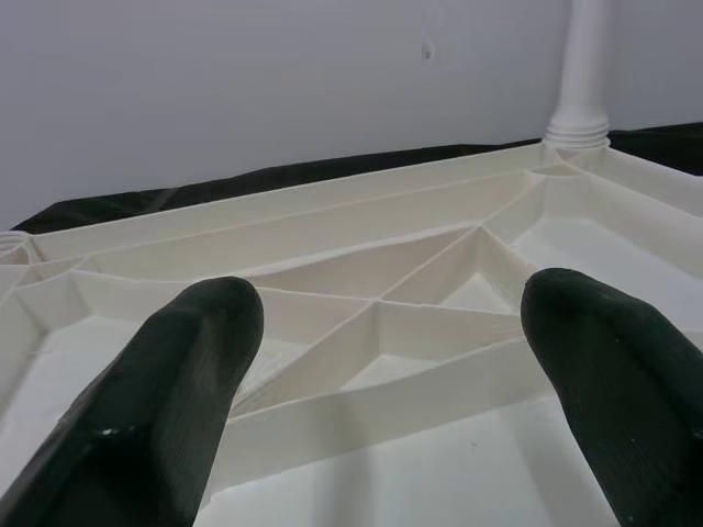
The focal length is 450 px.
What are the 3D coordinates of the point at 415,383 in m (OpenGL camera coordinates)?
(0.023, -0.047, -0.176)

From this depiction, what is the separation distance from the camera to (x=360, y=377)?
0.202m

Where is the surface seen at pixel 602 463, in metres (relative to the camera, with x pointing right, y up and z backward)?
(0.041, -0.033, -0.075)

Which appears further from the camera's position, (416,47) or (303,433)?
(416,47)

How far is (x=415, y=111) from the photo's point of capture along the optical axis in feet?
1.563

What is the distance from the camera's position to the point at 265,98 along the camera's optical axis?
18.12 inches

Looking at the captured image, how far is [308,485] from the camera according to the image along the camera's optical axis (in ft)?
0.511

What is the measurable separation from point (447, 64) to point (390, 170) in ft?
0.577

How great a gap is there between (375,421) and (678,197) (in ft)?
0.898

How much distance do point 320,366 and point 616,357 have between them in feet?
0.444

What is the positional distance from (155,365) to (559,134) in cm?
39.1

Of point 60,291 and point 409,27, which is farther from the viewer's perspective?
point 409,27

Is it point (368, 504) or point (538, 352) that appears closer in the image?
point (538, 352)

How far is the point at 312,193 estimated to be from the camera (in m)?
0.344

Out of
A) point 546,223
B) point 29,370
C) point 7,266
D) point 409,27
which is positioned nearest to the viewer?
point 29,370

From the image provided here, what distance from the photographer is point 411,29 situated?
440mm

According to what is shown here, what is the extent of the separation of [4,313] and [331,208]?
0.654 ft

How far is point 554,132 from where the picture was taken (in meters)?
0.380

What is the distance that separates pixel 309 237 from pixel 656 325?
26.2cm

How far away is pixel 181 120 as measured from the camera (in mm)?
465

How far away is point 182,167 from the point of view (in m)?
0.488

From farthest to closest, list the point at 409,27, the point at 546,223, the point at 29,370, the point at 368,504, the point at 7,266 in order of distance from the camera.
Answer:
the point at 409,27
the point at 546,223
the point at 7,266
the point at 29,370
the point at 368,504

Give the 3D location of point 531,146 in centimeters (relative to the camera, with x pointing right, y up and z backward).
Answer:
(14.8, 10.2, -37.9)
